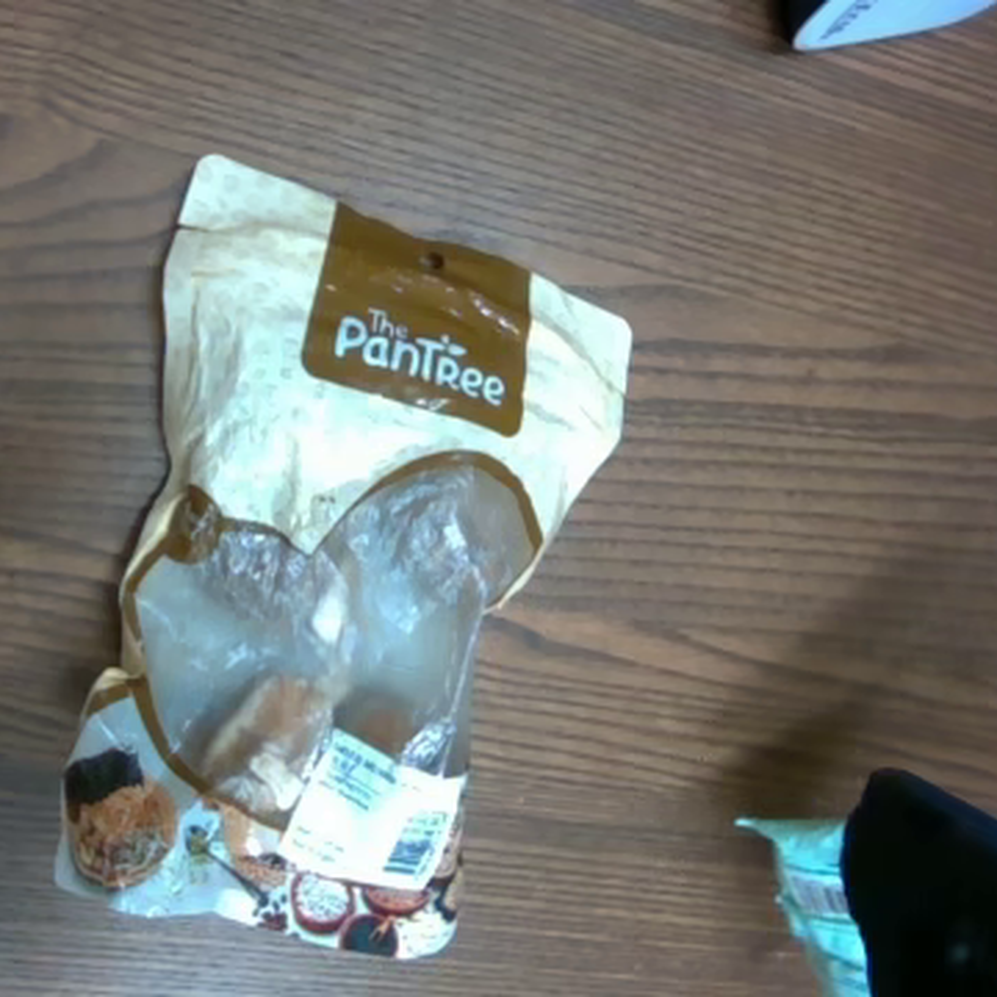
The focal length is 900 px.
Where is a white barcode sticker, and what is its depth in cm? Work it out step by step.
Position in the image: (372, 821)
Edges: (304, 793), (444, 845)
Size in pixels = sqrt((444 - 304)^2 + (845 - 793)^2) = 149 px
Real size ≈ 4.5 cm
Depth = focal length * real size / size in pixels = 900 * 4.5 / 149 = 27.2 cm
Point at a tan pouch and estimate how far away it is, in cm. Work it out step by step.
Position in the image: (397, 378)
Edges: (204, 911), (427, 241)
Size in pixels = sqrt((427 - 204)^2 + (911 - 241)^2) = 706 px
Real size ≈ 21.3 cm
Depth = focal length * real size / size in pixels = 900 * 21.3 / 706 = 27.2 cm
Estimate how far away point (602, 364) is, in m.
0.304
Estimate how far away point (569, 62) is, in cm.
30.5
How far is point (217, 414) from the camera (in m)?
0.254
